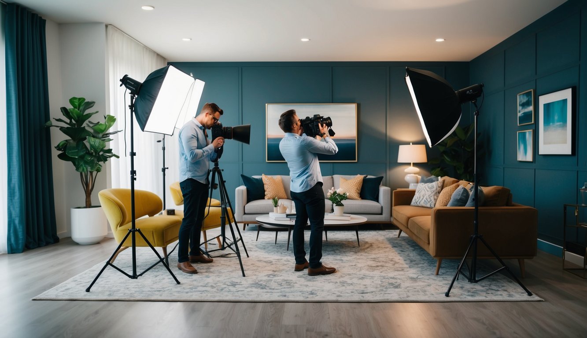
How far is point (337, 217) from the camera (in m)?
4.570
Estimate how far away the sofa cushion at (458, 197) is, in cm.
380.5
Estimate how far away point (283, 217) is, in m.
4.527
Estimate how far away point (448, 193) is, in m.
4.480
